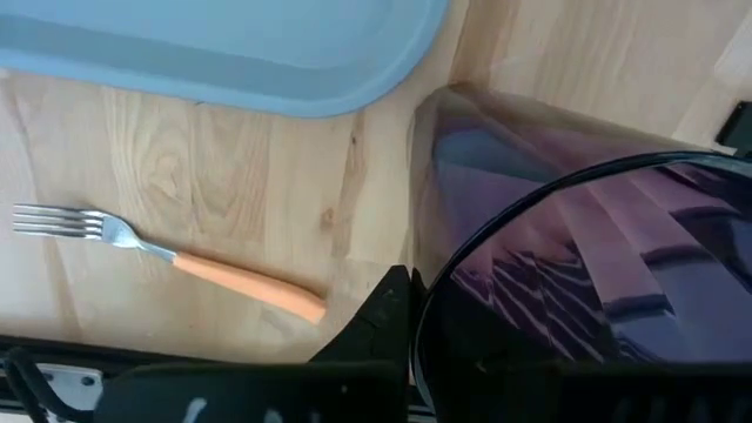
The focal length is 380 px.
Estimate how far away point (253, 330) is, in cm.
31.2
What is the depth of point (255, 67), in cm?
20.6
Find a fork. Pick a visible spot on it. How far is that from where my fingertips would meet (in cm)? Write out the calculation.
Where the fingertips would meet: at (414, 281), depth ≈ 11.0 cm
Fork: at (178, 264), depth ≈ 26.7 cm
Ahead = object depth − fingertip depth = 26.7 − 11.0 = 15.7 cm
Right of the fingertips ≈ -15.2 cm
Down from the fingertips ≈ 1.6 cm
Straight-line distance = √(ahead² + right² + down²) = √(15.7² + (-15.2)² + 1.6²) = 21.9 cm
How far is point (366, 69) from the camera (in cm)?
20.1
